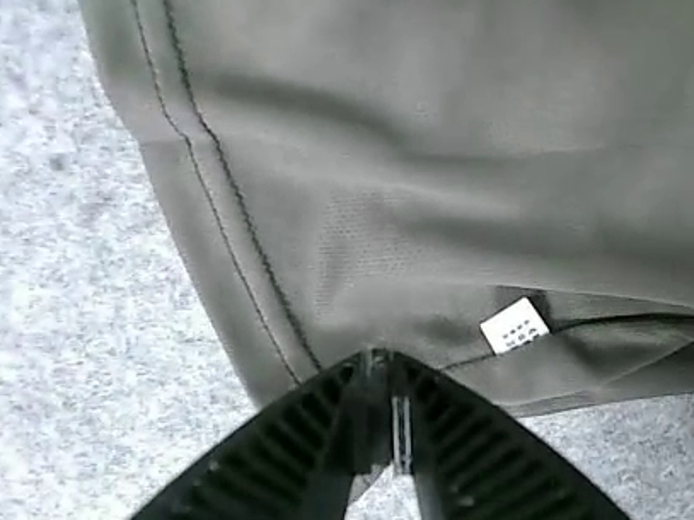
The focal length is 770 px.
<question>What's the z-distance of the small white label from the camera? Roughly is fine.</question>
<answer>8 inches</answer>
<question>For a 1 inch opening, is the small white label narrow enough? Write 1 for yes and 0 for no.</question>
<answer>1</answer>
